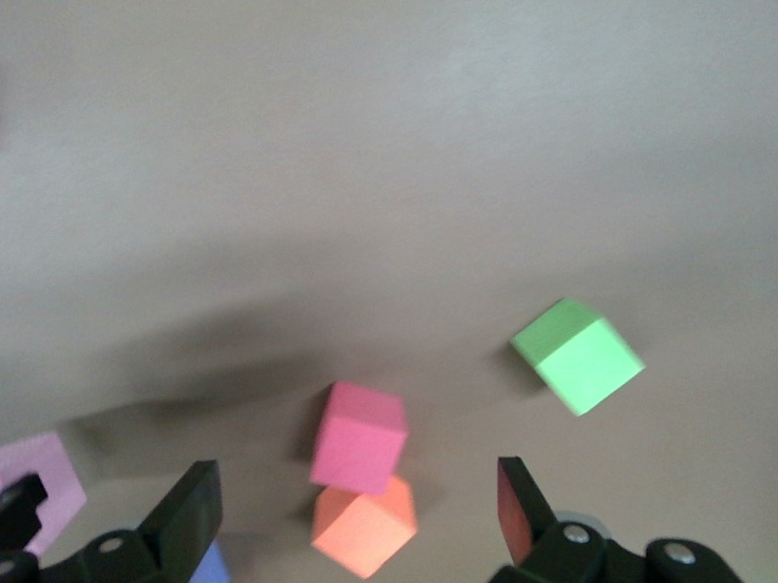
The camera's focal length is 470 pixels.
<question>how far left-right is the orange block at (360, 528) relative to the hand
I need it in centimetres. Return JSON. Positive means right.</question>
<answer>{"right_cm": -1.3}</answer>
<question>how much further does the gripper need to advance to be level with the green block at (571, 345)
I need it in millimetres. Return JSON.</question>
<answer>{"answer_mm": 183}</answer>
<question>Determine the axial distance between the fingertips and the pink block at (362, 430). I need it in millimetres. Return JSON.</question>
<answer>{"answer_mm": 187}</answer>
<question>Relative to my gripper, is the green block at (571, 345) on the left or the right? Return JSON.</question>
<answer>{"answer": "right"}</answer>
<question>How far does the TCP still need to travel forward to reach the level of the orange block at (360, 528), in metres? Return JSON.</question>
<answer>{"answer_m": 0.196}</answer>
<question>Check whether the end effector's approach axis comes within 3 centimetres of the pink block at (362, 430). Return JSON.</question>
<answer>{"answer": false}</answer>
